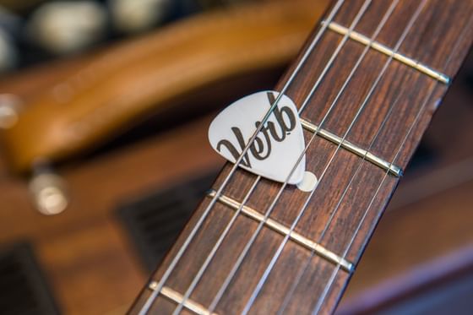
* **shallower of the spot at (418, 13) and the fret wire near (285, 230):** The fret wire near (285, 230).
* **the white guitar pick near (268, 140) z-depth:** 27 centimeters.
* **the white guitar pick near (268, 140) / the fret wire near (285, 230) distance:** 3 centimeters.
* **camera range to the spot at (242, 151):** 27 centimeters.
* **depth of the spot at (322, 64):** 29 centimeters.
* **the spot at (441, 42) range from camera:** 31 centimeters.
